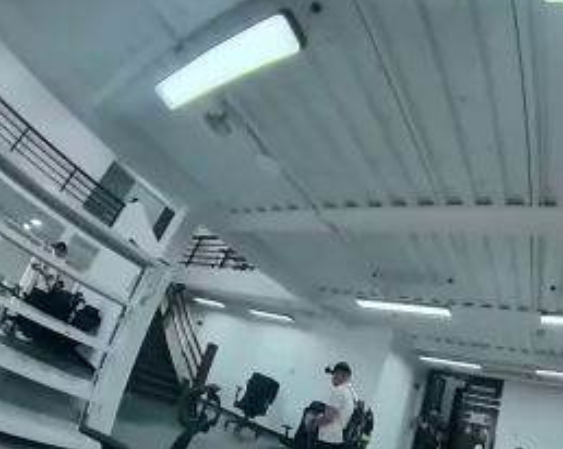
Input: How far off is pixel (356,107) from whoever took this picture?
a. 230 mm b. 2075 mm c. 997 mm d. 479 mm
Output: b
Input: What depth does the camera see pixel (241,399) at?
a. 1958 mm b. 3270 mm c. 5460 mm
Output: c
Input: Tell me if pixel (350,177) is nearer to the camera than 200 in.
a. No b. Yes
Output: b
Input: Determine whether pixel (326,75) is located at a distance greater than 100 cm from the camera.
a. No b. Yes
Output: b
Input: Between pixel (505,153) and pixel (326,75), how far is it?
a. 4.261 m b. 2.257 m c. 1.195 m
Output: c
